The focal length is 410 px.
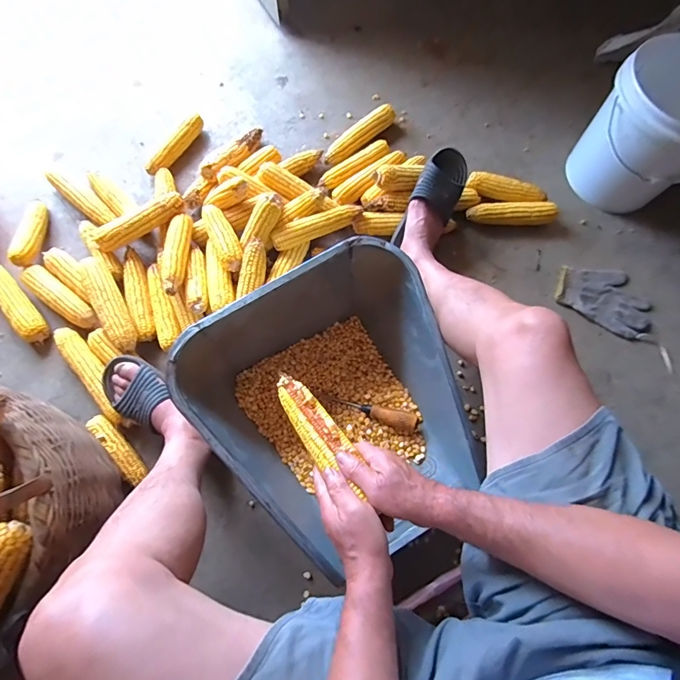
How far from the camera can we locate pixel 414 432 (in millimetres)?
763

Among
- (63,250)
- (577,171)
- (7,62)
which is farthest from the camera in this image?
(7,62)

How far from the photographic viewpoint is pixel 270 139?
111.3 cm

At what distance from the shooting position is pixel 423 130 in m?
1.145

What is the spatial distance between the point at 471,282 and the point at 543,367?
10.43 inches

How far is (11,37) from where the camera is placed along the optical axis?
1.259 m

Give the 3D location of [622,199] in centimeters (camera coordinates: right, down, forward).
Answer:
(69.3, -34.5, 99.5)

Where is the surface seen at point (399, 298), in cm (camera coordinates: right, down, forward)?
(11.7, -8.2, 79.3)

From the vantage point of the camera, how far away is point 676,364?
90.4 centimetres

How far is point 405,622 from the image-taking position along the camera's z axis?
477 mm

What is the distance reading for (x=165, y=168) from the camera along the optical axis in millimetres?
1032

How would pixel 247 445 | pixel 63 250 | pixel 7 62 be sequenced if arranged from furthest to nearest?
pixel 7 62 > pixel 63 250 > pixel 247 445

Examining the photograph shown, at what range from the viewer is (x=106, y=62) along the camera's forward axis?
1.237 metres

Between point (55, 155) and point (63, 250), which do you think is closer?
point (63, 250)

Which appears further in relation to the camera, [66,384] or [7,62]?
[7,62]

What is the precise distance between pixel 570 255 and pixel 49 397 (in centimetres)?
123.3

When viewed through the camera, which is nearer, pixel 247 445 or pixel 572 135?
pixel 247 445

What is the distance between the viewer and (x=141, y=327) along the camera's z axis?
0.867m

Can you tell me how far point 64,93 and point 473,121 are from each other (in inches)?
46.73

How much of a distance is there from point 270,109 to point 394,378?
2.833ft

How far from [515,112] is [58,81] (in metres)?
1.353

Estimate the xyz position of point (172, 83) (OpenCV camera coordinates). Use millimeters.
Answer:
(-493, -755, 1196)

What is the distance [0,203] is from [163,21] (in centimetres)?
79.6
